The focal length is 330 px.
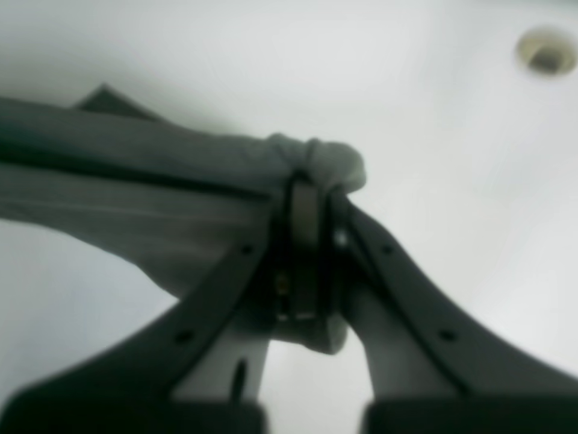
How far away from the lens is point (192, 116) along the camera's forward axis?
39.0cm

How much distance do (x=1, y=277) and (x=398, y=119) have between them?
451 mm

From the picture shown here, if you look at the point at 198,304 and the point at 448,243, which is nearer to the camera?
the point at 198,304

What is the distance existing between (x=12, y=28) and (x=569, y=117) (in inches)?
27.21

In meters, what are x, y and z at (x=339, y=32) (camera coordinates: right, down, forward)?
(0.061, -0.220, 0.390)

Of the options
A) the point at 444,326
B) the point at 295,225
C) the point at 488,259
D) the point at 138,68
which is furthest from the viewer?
the point at 138,68

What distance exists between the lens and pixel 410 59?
1.196 ft

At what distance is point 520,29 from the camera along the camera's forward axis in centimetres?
35.0

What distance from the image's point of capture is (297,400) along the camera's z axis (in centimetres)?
29.2

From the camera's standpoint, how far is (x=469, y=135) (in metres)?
0.330

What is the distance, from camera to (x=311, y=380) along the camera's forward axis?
0.294m

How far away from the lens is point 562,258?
0.927 ft

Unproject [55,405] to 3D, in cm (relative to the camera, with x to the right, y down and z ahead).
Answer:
(-2.7, 2.2, 4.0)

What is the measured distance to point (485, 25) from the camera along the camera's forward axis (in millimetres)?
359

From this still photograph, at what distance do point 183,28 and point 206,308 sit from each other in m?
0.454

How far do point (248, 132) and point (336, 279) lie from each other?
0.304 m

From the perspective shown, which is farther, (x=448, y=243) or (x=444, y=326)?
(x=448, y=243)

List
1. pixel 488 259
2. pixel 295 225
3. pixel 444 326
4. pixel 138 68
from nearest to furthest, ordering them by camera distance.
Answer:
pixel 444 326
pixel 295 225
pixel 488 259
pixel 138 68

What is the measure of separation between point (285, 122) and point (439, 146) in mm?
169

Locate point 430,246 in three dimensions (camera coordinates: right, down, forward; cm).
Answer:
(13.7, 2.8, 30.8)

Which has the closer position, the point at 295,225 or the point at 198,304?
the point at 198,304

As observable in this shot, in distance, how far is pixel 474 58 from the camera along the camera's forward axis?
13.81 inches

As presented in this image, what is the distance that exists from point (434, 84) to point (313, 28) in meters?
0.159
